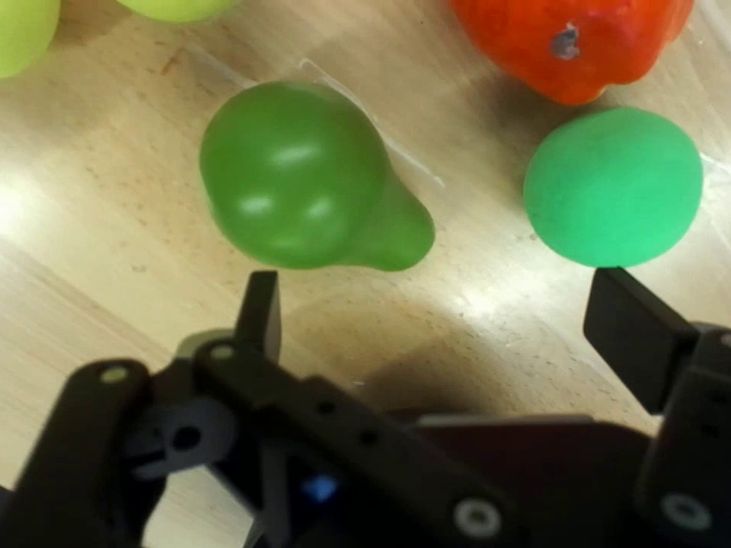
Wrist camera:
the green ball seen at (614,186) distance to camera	19.1 centimetres.
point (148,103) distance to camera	22.1 centimetres.
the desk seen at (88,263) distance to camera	24.2 centimetres.
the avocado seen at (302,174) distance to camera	18.1 centimetres.
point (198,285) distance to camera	24.7 centimetres.
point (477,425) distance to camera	9.4 centimetres.
